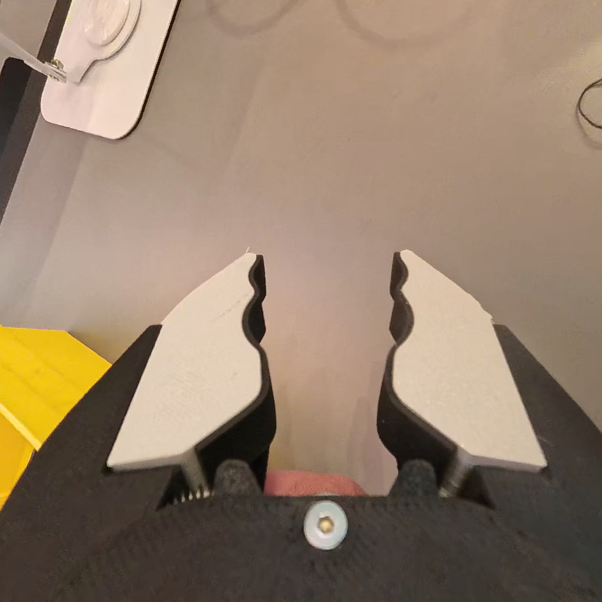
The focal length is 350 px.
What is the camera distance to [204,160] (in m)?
0.286

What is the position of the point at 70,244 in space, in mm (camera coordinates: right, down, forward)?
(-225, -58, 361)

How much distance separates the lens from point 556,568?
44 mm

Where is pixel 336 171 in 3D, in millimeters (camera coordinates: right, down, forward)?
(25, -89, 230)

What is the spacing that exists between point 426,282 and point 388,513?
69mm

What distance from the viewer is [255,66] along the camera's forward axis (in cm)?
26.7

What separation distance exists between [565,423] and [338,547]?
4.9 cm

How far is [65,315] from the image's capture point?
357 millimetres

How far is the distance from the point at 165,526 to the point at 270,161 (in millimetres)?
245

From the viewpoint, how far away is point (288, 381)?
0.781 feet

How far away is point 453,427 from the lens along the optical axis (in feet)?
0.214

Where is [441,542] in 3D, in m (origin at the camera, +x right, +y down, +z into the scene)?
(0.019, 0.032, 0.048)

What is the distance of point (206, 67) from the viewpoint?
291mm

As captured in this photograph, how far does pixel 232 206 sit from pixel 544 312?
8.60 inches

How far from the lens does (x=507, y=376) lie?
0.073 m

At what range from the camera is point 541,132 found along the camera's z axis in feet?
0.568
